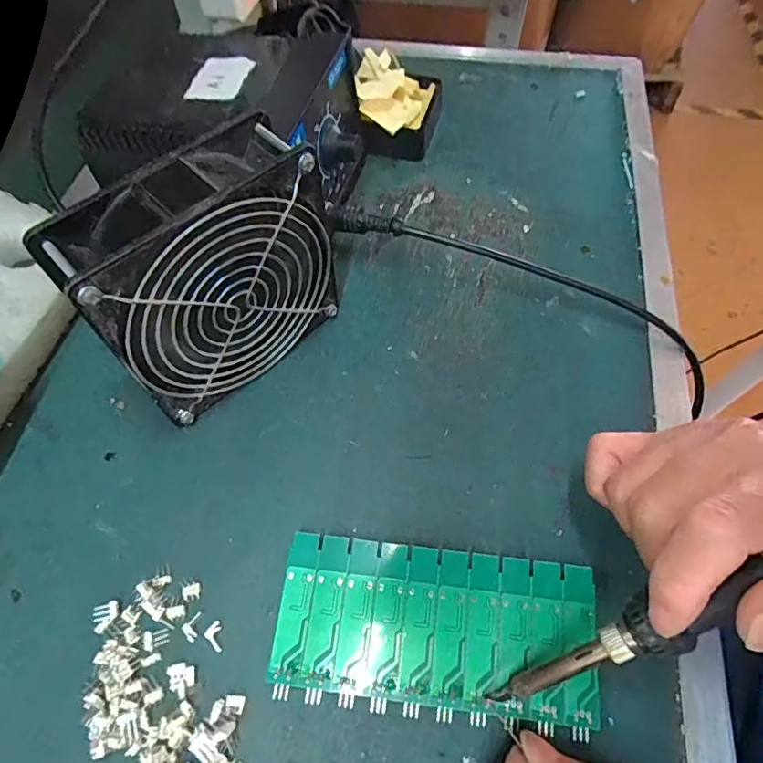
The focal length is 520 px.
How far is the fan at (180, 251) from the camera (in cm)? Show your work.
Opposite edges: (83, 318), (317, 155)
Physical span ≈ 14.3 cm
Span in the image = sqrt((317 - 83)^2 + (318 - 155)^2) = 285 px
Distance = focal length * physical span / span in the image = 520 * 14.3 / 285 = 26.1 cm
